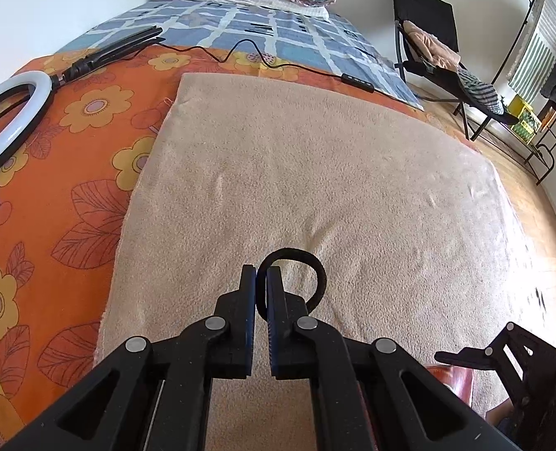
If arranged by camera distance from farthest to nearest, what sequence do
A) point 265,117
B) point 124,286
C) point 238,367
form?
point 265,117 > point 124,286 > point 238,367

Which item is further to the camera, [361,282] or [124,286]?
[361,282]

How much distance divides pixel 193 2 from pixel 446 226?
1.09 meters

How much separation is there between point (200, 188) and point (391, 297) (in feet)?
0.59

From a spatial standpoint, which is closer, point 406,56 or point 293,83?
point 293,83

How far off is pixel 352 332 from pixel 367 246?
0.07 m

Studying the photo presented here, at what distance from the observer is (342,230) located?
209mm

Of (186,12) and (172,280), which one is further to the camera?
(186,12)

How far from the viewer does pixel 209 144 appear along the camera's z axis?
221 mm

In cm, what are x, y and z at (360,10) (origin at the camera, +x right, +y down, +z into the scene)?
(53.6, -127.8, 106.0)

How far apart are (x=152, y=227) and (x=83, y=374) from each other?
12.2cm

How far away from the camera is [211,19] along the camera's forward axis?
53.4cm

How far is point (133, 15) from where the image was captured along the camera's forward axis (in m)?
0.53

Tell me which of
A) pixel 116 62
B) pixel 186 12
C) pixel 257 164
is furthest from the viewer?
pixel 186 12

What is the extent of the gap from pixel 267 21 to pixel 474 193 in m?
0.75

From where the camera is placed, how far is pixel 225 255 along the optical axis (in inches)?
6.83

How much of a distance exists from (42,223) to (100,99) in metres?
0.18

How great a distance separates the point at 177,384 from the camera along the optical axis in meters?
0.05

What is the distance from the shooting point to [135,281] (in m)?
0.15

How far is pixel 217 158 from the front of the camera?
0.21m

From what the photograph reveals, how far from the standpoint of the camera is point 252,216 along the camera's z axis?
0.20 metres

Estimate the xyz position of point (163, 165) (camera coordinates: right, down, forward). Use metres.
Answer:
(-0.097, -0.051, 0.197)

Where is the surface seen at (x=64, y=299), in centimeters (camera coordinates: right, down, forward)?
(-15.3, 5.8, 13.0)
